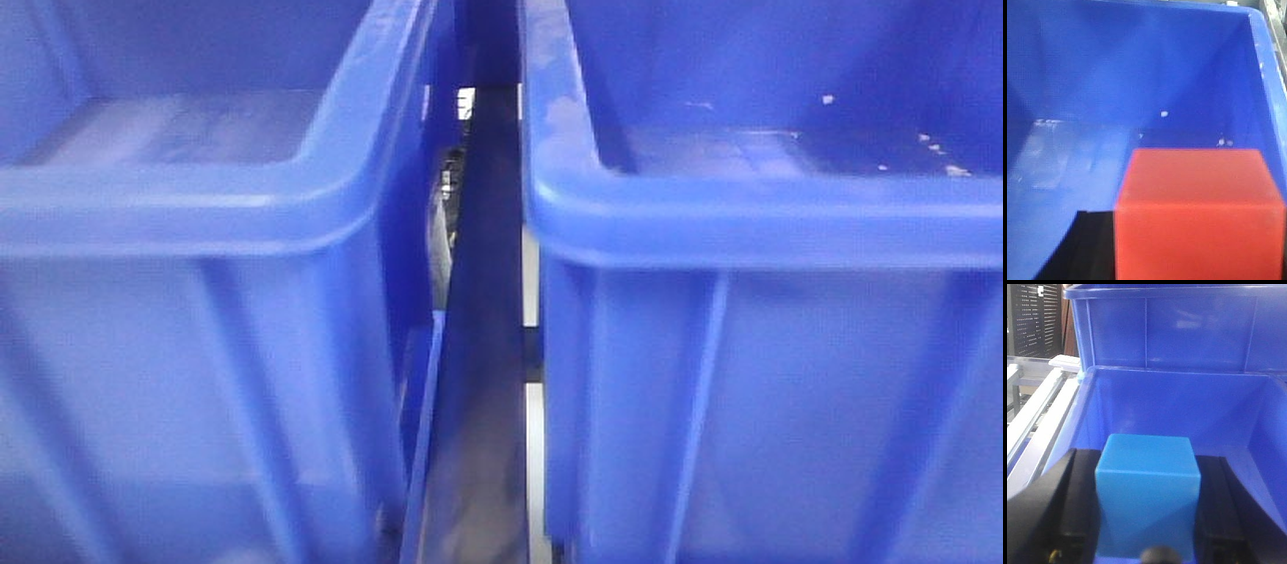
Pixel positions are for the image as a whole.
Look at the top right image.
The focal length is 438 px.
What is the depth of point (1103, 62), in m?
0.52
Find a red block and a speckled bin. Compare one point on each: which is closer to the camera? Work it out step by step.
Red block: at (1197, 233), depth ≈ 8.4 cm
Speckled bin: at (1027, 82), depth ≈ 53.4 cm
Depths: 8.4 < 53.4
Closer: red block
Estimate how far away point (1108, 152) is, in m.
0.53
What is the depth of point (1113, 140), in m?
0.54
